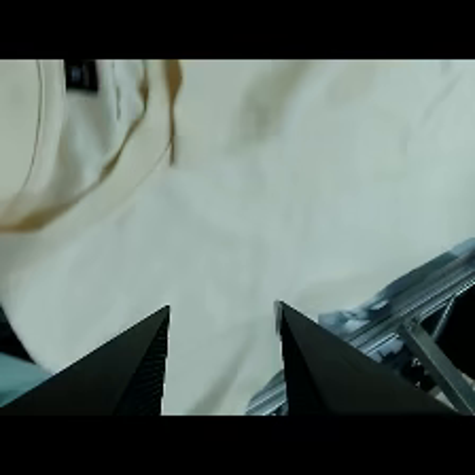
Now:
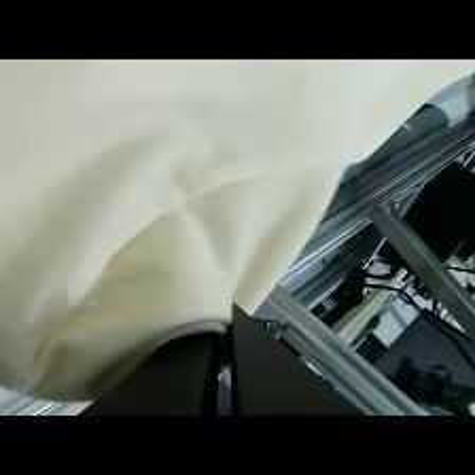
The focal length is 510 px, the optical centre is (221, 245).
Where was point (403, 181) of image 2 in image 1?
[432, 299]
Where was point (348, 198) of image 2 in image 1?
[380, 316]
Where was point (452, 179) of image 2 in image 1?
out of view
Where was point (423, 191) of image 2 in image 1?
[460, 302]
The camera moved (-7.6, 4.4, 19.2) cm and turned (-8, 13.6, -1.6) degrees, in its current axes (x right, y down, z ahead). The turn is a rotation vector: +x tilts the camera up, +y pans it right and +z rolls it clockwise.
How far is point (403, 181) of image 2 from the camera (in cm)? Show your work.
In image 1: (432, 299)
Lens distortion: small
With the camera's turn undone = (432, 299) rotated by (8, -13.6, 1.6) degrees = (299, 230)
Parallax in x = 299 - 403 = -104 px
Pixels from centre = 299 - 221 = 78 px
Depth = (focal length * move right - pixels from centre * move ahead) / parallax = (510 * (-7.6) - 78 * 19.2) / (-104) = (-3876 - 1497.6) / (-104) = -5373.6 / (-104) = 51.7 cm
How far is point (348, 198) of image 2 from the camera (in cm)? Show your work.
In image 1: (380, 316)
Lens distortion: small
With the camera's turn undone = (380, 316) rotated by (8, -13.6, 1.6) degrees = (252, 245)
Parallax in x = 252 - 348 = -96 px
Pixels from centre = 252 - 221 = 31 px
Depth = (focal length * move right - pixels from centre * move ahead) / parallax = (510 * (-7.6) - 31 * 19.2) / (-96) = (-3876 - 595.2) / (-96) = -4471.2 / (-96) = 46.6 cm
